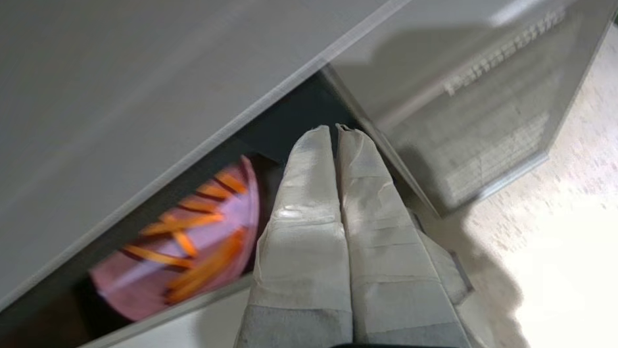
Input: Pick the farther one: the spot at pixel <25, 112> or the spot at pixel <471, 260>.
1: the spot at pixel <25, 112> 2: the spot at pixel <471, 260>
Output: 2
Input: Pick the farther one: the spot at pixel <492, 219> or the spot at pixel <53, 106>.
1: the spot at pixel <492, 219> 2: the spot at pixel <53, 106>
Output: 1
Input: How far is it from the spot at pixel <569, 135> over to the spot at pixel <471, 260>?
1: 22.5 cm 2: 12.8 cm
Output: 2
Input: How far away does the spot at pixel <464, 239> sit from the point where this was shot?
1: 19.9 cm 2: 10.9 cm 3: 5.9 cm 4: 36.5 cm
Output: 4
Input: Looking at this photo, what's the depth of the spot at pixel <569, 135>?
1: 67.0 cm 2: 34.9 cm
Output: 2
